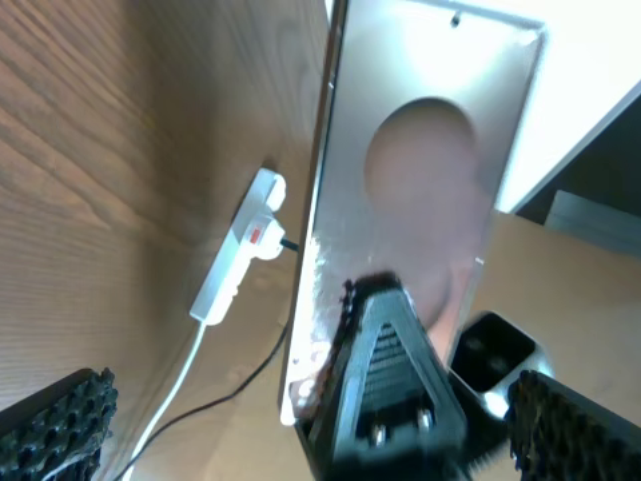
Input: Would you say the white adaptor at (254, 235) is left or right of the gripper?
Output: Left.
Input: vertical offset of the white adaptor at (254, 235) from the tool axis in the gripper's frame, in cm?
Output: Move the gripper 14.8 centimetres down.
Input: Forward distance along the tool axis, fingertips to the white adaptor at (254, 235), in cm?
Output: 39.3 centimetres ahead.
